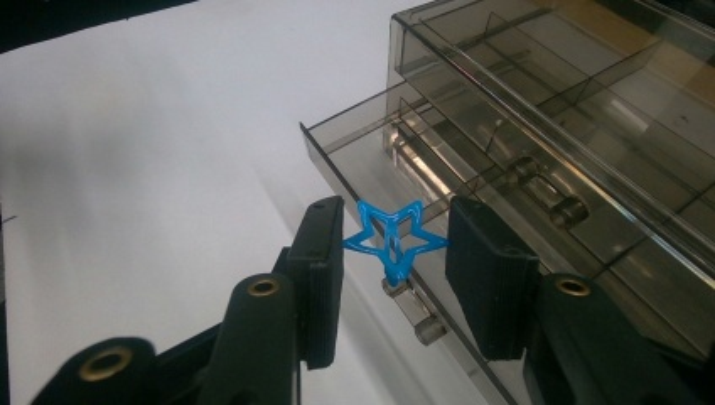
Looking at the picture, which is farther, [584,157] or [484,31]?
[484,31]

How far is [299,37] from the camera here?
14.14 inches

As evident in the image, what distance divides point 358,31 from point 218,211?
9.19 inches

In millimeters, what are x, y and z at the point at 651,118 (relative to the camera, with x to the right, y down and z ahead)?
(157, -45, 192)

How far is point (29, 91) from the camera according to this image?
0.312 meters

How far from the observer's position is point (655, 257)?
0.126 m

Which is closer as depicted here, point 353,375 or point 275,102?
point 353,375

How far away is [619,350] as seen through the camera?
5.2 cm

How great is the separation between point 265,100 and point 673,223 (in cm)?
27.9

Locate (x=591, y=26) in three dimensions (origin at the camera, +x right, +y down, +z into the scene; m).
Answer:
(0.144, -0.108, 0.222)

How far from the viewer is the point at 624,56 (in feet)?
0.699

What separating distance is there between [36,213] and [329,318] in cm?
27.5

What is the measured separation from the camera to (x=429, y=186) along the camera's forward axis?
0.793ft

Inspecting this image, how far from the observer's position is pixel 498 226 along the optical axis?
80mm

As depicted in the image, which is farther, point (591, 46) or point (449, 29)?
point (591, 46)

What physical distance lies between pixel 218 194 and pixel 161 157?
6.0 centimetres

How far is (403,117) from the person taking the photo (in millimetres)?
231
